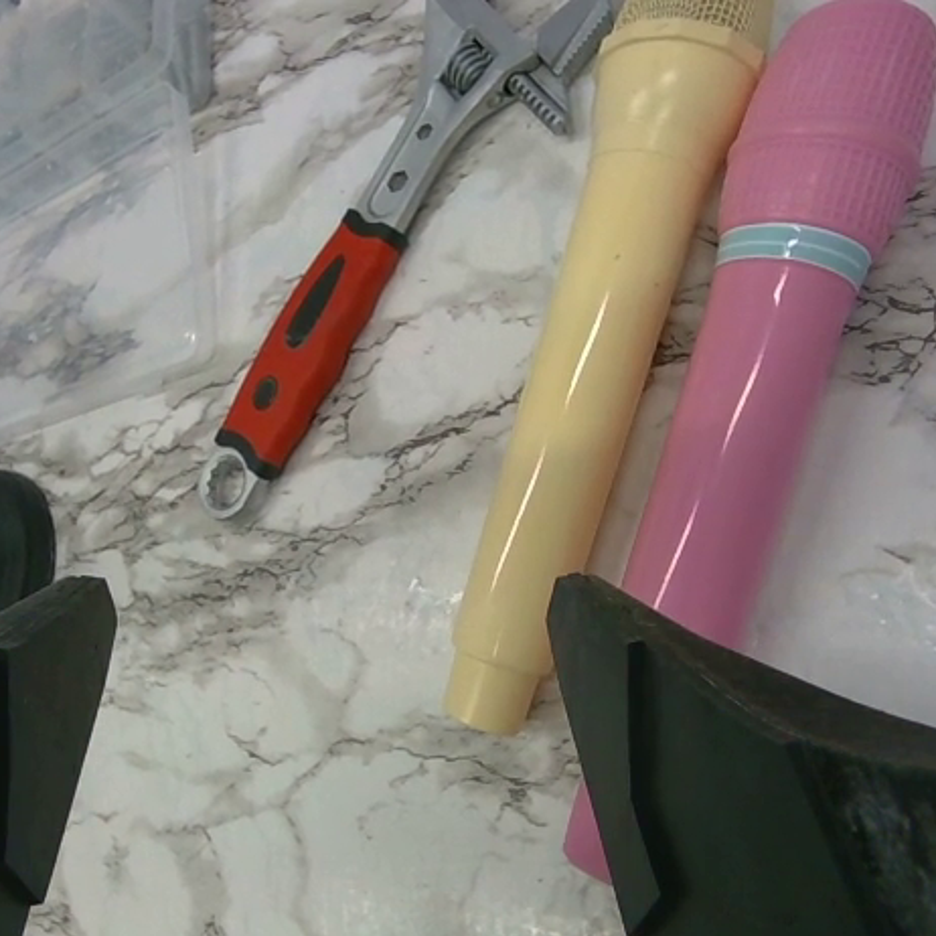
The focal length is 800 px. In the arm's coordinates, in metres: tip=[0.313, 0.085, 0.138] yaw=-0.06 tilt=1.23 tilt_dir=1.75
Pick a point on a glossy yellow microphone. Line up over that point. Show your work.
Glossy yellow microphone: at (677, 69)
Going straight down, the gripper lands at: (527, 636)
Error right in the image: about 0.063 m
Error up in the image: about 0.149 m
Image right, in the arm's axes = (cos(yaw), sin(yaw)) = (cos(-0.06), sin(-0.06)) = (0.998, -0.060)
Image up, in the arm's axes = (-sin(yaw), cos(yaw)) = (0.060, 0.998)
Move = error right * image right + error up * image up = 0.063 * (0.998, -0.060) + 0.149 * (0.060, 0.998) = (0.072, 0.145) m
Target = tip + move = (0.313, 0.085) + (0.072, 0.145) = (0.385, 0.230) m
Length of the move = sqrt(0.072^2 + 0.145^2) = 0.162 m
Lined up before moving (within 0.02 m)? 0.162 >= 0.02, so no
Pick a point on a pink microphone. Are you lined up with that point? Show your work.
Pink microphone: at (823, 171)
Going straight down, the gripper lands at: (527, 636)
Error right in the image: about 0.092 m
Error up in the image: about 0.106 m
Image right, in the arm's axes = (cos(yaw), sin(yaw)) = (cos(-0.06), sin(-0.06)) = (0.998, -0.060)
Image up, in the arm's axes = (-sin(yaw), cos(yaw)) = (0.060, 0.998)
Move = error right * image right + error up * image up = 0.092 * (0.998, -0.060) + 0.106 * (0.060, 0.998) = (0.098, 0.100) m
Target = tip + move = (0.313, 0.085) + (0.098, 0.100) = (0.411, 0.185) m
Length of the move = sqrt(0.098^2 + 0.100^2) = 0.140 m
Lined up (within 0.02 m)? 0.140 >= 0.02, so no
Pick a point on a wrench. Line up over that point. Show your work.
Wrench: at (481, 69)
Going straight down, the gripper lands at: (527, 636)
Error right in the image: about -0.005 m
Error up in the image: about 0.208 m
Image right, in the arm's axes = (cos(yaw), sin(yaw)) = (cos(-0.06), sin(-0.06)) = (0.998, -0.060)
Image up, in the arm's axes = (-sin(yaw), cos(yaw)) = (0.060, 0.998)
Move = error right * image right + error up * image up = -0.005 * (0.998, -0.060) + 0.208 * (0.060, 0.998) = (0.007, 0.208) m
Target = tip + move = (0.313, 0.085) + (0.007, 0.208) = (0.320, 0.293) m
Length of the move = sqrt(0.007^2 + 0.208^2) = 0.208 m
Lined up before moving (within 0.02 m)? 0.208 >= 0.02, so no
